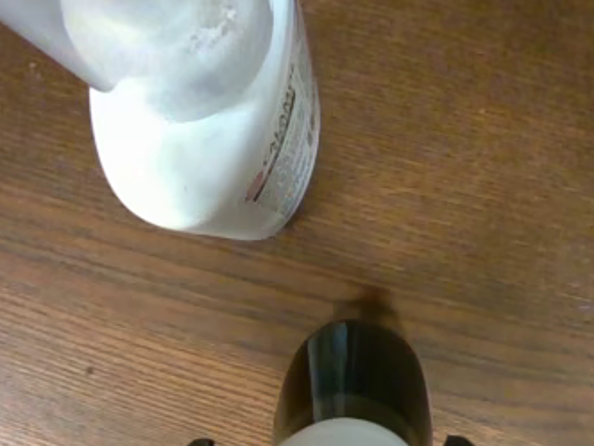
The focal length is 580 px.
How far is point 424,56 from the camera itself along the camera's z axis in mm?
190

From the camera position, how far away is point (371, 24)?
0.193 metres

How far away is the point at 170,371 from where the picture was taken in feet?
0.634

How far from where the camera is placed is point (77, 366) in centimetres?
19.7

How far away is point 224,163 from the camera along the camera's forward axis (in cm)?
9.6

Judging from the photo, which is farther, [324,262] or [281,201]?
[324,262]

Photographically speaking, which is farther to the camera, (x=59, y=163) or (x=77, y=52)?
(x=59, y=163)

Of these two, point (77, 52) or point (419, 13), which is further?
point (419, 13)

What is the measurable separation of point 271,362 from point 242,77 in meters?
0.122

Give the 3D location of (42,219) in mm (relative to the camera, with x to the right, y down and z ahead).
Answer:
(-86, -1, 202)

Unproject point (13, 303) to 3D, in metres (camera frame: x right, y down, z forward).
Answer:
(-0.096, 0.028, 0.201)

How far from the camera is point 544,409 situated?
0.178m

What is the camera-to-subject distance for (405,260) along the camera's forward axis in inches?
7.34

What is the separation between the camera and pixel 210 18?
0.075m

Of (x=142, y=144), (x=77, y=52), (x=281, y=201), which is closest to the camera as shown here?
(x=77, y=52)

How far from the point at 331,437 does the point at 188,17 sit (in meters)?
0.059

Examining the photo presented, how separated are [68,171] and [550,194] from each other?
0.522 ft

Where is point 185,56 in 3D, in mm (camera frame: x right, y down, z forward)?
(-14, -21, 77)

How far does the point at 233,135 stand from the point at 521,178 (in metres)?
0.121

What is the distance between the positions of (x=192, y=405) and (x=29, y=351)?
0.193ft

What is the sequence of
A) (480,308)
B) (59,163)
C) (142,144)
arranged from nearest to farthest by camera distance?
(142,144), (480,308), (59,163)

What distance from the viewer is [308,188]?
0.191m
